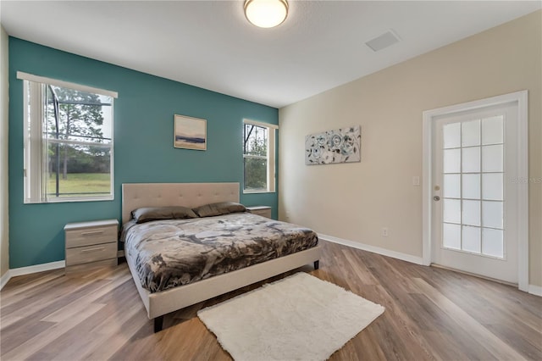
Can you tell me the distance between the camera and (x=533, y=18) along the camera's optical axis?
2.15 meters

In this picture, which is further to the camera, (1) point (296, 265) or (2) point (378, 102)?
(2) point (378, 102)

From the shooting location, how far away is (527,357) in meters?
1.40

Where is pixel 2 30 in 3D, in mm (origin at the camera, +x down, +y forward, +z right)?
(-1605, 2336, -2878)

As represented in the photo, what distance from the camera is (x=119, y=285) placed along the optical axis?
7.60 feet

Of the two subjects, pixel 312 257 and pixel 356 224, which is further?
pixel 356 224

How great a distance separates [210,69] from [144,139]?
149 cm

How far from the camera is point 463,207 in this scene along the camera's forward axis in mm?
2688

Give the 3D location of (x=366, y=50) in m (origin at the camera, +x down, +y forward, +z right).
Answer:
(-1.66, 2.78, 1.22)

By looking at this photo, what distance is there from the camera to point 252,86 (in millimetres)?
3857

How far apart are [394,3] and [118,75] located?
140 inches

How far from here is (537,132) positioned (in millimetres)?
2152

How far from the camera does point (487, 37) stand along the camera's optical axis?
2.41 metres

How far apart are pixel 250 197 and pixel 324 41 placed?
3109mm

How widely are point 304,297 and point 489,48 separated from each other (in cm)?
333

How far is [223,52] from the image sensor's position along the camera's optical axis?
9.21 feet

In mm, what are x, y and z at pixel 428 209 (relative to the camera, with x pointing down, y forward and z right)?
(385, 2867, 2081)

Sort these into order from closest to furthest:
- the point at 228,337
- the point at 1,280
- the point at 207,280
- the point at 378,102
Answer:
the point at 228,337 → the point at 207,280 → the point at 1,280 → the point at 378,102

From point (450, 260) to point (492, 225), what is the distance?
2.08 ft

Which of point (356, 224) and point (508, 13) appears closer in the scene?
point (508, 13)

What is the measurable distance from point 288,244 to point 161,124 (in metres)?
2.79

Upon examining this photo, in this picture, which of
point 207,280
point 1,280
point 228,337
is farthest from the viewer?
point 1,280

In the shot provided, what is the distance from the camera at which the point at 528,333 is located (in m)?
1.61
